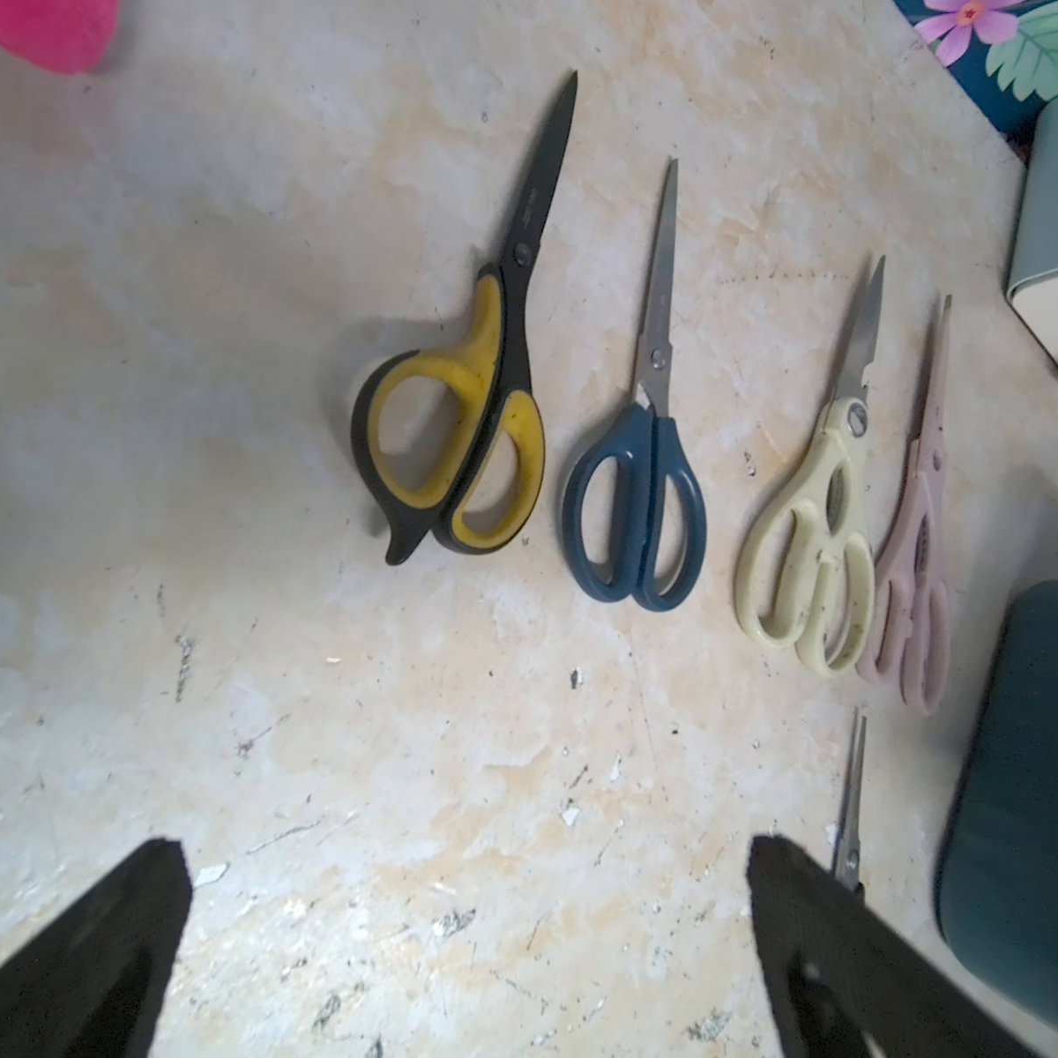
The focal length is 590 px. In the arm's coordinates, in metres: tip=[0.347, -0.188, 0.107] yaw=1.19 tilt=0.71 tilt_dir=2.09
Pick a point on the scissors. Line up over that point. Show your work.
Scissors: pixel (643, 443)
Spot straight below the gripper: (332, 734)
Error right in the image: about 0.111 m
Error up in the image: about 0.090 m
Image right, in the arm's axes = (cos(yaw), sin(yaw)) = (cos(1.19), sin(1.19)) = (0.372, 0.928)
Image up, in the arm's axes = (-sin(yaw), cos(yaw)) = (-0.928, 0.372)
Move = error right * image right + error up * image up = 0.111 * (0.372, 0.928) + 0.090 * (-0.928, 0.372) = (-0.042, 0.136) m
Target = tip + move = (0.347, -0.188) + (-0.042, 0.136) = (0.305, -0.052) m
Distance to move = sqrt((-0.042)^2 + 0.136^2) = 0.142 m
Lined up before the move (within 0.02 m)? 0.142 >= 0.02, so no
